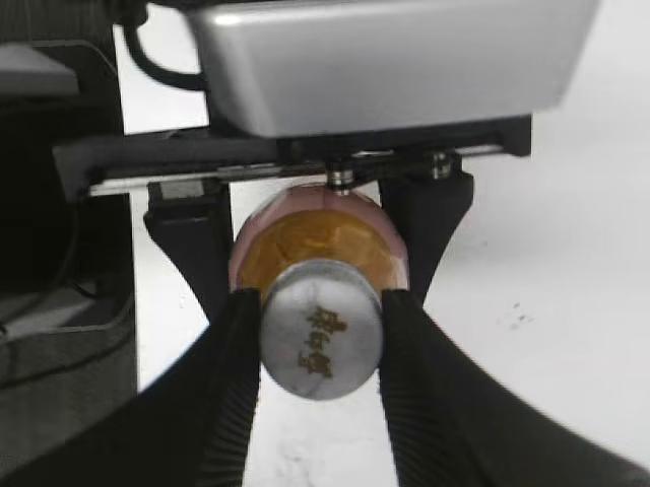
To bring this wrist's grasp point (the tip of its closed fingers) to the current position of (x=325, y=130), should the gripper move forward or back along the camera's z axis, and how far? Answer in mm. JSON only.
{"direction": "back", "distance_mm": 27}

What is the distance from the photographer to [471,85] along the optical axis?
0.304ft

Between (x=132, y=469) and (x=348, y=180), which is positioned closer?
(x=132, y=469)

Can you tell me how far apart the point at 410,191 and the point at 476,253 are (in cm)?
18.4

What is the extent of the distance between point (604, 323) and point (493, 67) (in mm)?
323

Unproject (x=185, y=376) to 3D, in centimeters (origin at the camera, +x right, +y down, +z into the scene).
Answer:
(-2.3, 2.5, 8.2)

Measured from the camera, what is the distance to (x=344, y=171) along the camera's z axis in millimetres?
155

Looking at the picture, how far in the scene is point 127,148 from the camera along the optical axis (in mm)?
161

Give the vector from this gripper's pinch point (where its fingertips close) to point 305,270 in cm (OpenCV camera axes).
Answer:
(-0.4, -1.4, 0.1)

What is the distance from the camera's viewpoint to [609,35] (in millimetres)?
325

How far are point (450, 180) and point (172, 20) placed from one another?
225 mm

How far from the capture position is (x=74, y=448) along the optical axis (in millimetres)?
63

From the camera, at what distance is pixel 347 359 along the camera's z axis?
11.7cm

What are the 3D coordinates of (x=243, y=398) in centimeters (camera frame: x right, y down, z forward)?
(-1.6, 3.3, 9.6)

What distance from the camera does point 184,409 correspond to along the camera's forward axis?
72 millimetres

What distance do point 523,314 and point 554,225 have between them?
0.06 m

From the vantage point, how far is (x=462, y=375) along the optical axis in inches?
3.19

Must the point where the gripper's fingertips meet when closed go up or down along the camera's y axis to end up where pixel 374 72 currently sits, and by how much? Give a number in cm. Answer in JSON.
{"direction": "up", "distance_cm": 5.2}

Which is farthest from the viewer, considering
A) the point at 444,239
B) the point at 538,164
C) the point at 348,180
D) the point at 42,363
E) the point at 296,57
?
the point at 42,363

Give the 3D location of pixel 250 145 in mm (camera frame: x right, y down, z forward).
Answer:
(-24, -24, 154)

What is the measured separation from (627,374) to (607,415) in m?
0.03

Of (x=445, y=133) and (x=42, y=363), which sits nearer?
(x=445, y=133)

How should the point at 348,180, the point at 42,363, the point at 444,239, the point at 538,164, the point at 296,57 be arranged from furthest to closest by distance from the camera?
the point at 42,363 > the point at 538,164 > the point at 444,239 > the point at 348,180 > the point at 296,57

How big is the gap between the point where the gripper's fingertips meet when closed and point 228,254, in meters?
0.06

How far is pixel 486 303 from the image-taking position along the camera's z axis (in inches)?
13.61

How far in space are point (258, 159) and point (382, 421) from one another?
25.8cm

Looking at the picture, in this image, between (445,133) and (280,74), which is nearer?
(280,74)
